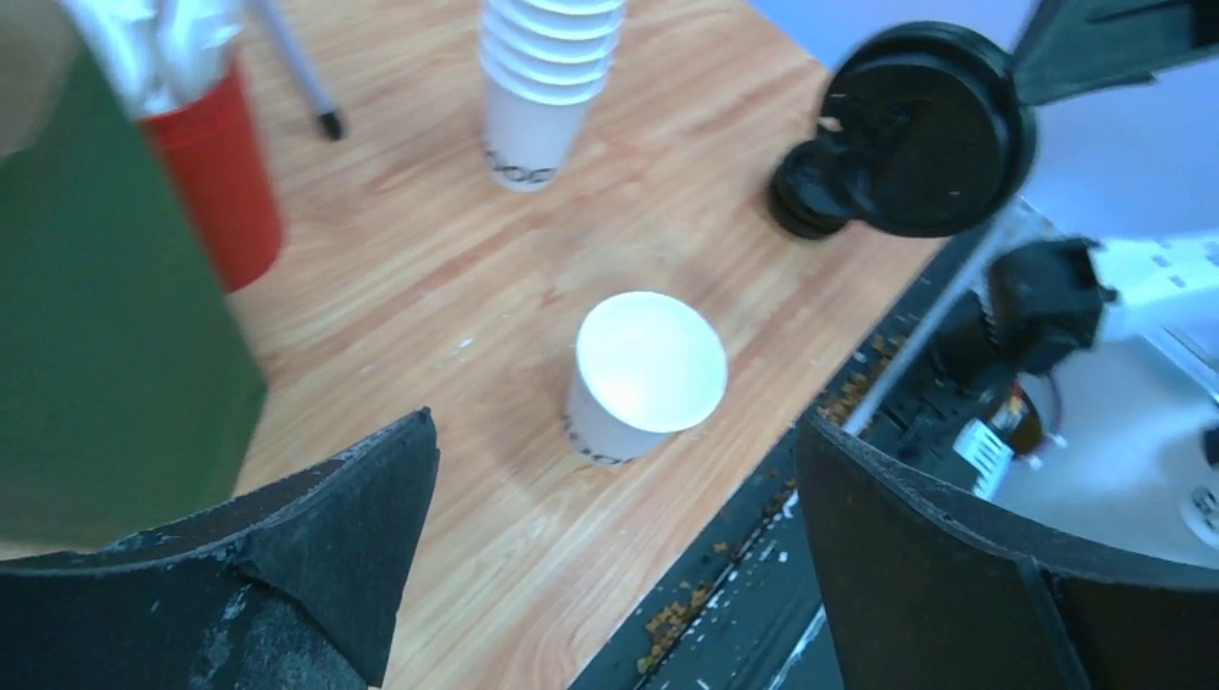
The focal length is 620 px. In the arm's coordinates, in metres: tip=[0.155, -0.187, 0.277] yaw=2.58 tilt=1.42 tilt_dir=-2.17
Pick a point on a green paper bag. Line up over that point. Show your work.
Green paper bag: pixel (132, 388)
Where the gripper would land: (498, 596)
Offset right in the picture ~ -0.156 m
Offset up in the picture ~ 0.042 m
Picture right, in the arm's axes = (cos(yaw), sin(yaw)) = (cos(2.58), sin(2.58)) = (-0.846, 0.533)
Picture up, in the arm's axes = (-sin(yaw), cos(yaw)) = (-0.533, -0.846)
Move = offset right * picture right + offset up * picture up = -0.156 * (-0.846, 0.533) + 0.042 * (-0.533, -0.846) = (0.110, -0.119) m
Target = tip + move = (0.155, -0.187) + (0.110, -0.119) = (0.265, -0.306) m
Distance to move = sqrt(0.110**2 + (-0.119)**2) = 0.162 m
Lined up before moving (within 0.02 m)? 0.162 >= 0.02, so no
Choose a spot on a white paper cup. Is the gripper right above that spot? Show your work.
White paper cup: pixel (649, 384)
Where the gripper would land: (498, 596)
Offset right in the picture ~ 0.062 m
Offset up in the picture ~ 0.099 m
Picture right, in the arm's axes = (cos(yaw), sin(yaw)) = (cos(2.58), sin(2.58)) = (-0.846, 0.533)
Picture up, in the arm's axes = (-sin(yaw), cos(yaw)) = (-0.533, -0.846)
Move = offset right * picture right + offset up * picture up = 0.062 * (-0.846, 0.533) + 0.099 * (-0.533, -0.846) = (-0.105, -0.051) m
Target = tip + move = (0.155, -0.187) + (-0.105, -0.051) = (0.050, -0.238) m
Distance to move = sqrt((-0.105)**2 + (-0.051)**2) = 0.117 m
Lined up (within 0.02 m)? 0.117 >= 0.02, so no
